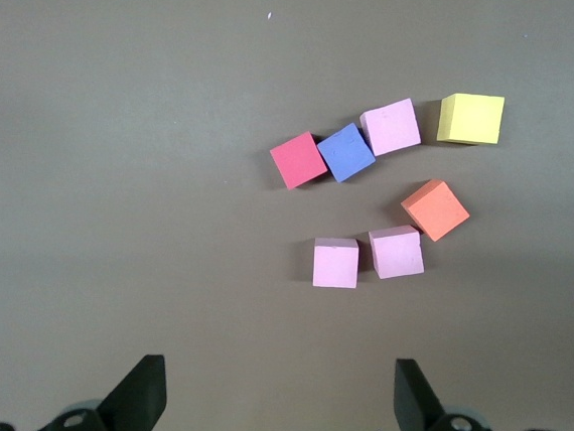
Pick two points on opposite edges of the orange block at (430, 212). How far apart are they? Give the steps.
True size ≈ 6.2 cm
Endpoints: (417, 223), (453, 195)
Size in pixels = √((453 - 417)² + (223 - 195)²) = 46 px
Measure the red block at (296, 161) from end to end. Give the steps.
True size ≈ 5.9 cm
Endpoints: (278, 170), (317, 151)
Size in pixels = √((317 - 278)² + (170 - 151)²) = 43 px
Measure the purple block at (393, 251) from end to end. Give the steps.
True size ≈ 6.6 cm
Endpoints: (373, 255), (420, 248)
Size in pixels = √((420 - 373)² + (255 - 248)²) = 48 px
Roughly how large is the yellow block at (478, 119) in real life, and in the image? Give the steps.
True size ≈ 7.9 cm
Endpoints: (440, 116), (500, 122)
Size in pixels = √((500 - 440)² + (122 - 116)²) = 60 px
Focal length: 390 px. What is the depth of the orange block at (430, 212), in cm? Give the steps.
Distance = focal length × true size / size in pixels = 390 × 6.2 / 46 = 52.6 cm
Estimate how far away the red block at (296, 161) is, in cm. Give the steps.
Distance = focal length × true size / size in pixels = 390 × 5.9 / 43 = 53.5 cm
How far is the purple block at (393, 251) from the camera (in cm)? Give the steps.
Distance = focal length × true size / size in pixels = 390 × 6.6 / 48 = 53.6 cm
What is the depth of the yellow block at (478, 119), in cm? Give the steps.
Distance = focal length × true size / size in pixels = 390 × 7.9 / 60 = 51.4 cm
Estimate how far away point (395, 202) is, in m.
0.597
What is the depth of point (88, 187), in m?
0.614
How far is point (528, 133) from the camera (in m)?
0.568
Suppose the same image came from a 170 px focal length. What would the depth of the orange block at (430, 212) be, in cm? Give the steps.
Distance = focal length × true size / size in pixels = 170 × 6.2 / 46 = 22.9 cm
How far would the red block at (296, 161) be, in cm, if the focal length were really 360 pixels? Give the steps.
Distance = focal length × true size / size in pixels = 360 × 5.9 / 43 = 49.4 cm
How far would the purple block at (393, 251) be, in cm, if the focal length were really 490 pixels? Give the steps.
Distance = focal length × true size / size in pixels = 490 × 6.6 / 48 = 67.4 cm
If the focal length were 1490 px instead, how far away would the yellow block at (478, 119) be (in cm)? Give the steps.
Distance = focal length × true size / size in pixels = 1490 × 7.9 / 60 = 196.2 cm
